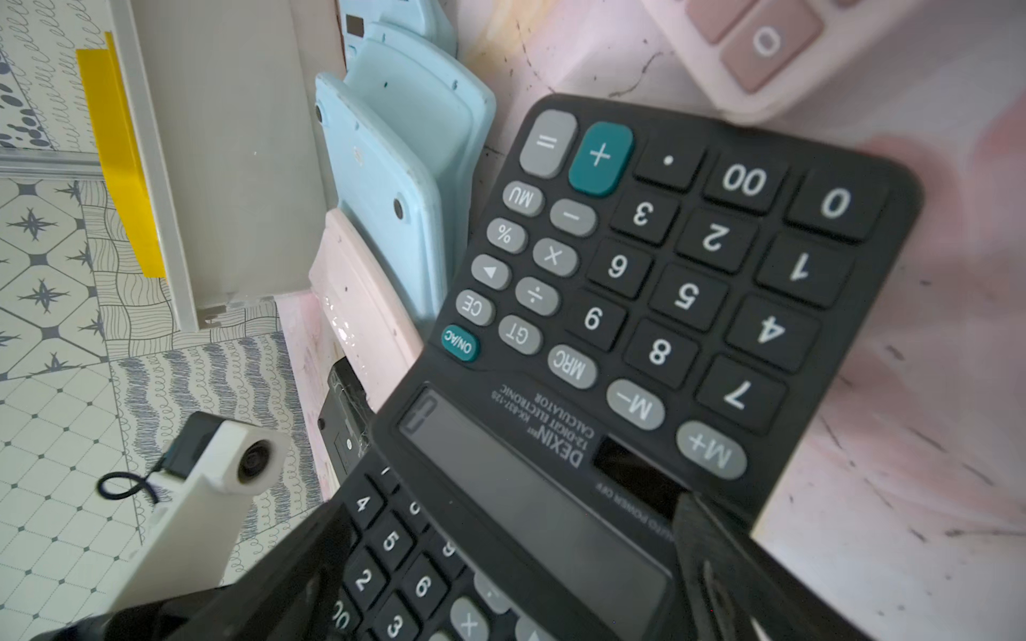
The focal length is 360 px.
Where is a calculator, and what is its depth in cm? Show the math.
Position in the image: (682, 252)
Edge pixels: (506, 597), (740, 128)
Span in pixels = sqrt((740 - 506)^2 + (597 - 128)^2) = 524 px
Physical span ≈ 14.6 cm
Depth = focal length * physical span / span in pixels = 360 * 14.6 / 524 = 10.0 cm
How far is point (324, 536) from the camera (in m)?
0.084
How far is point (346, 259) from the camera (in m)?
0.208
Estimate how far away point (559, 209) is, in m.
0.129
